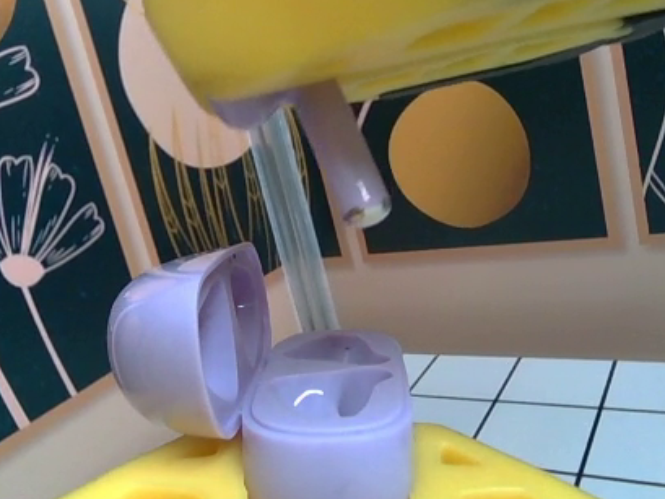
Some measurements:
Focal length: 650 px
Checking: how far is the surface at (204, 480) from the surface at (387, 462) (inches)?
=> 0.8 inches
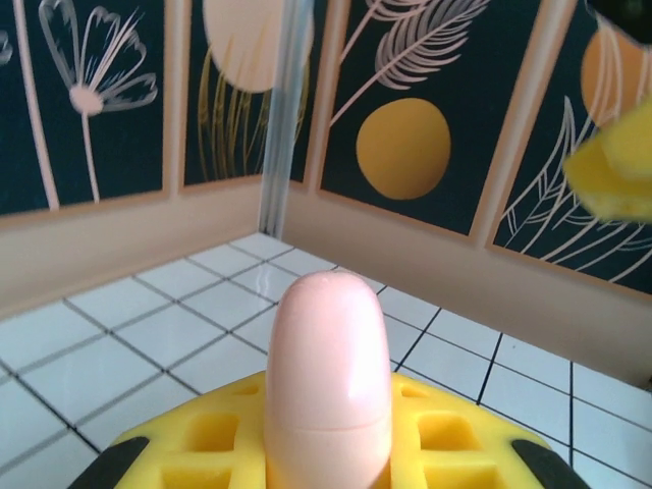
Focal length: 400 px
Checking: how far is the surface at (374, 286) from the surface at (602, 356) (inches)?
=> 14.8 inches
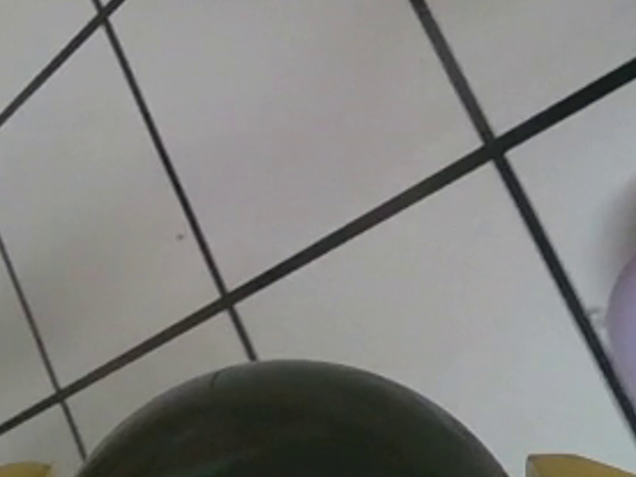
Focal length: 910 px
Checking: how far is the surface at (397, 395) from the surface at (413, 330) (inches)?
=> 5.8 inches
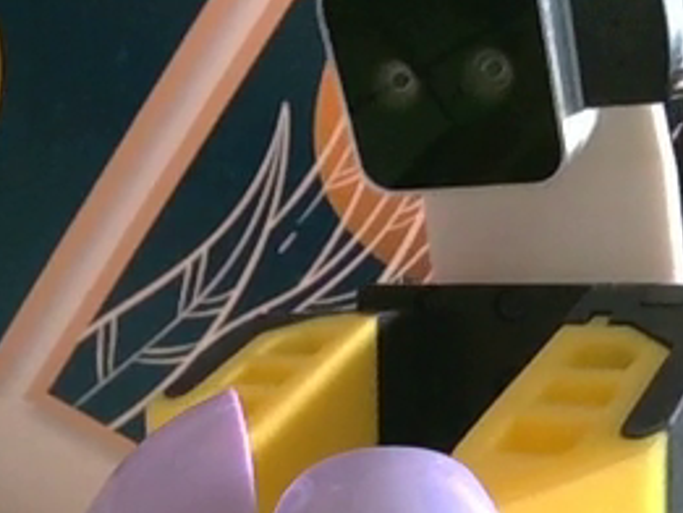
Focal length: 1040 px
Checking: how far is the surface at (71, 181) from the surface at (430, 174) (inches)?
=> 20.0 inches
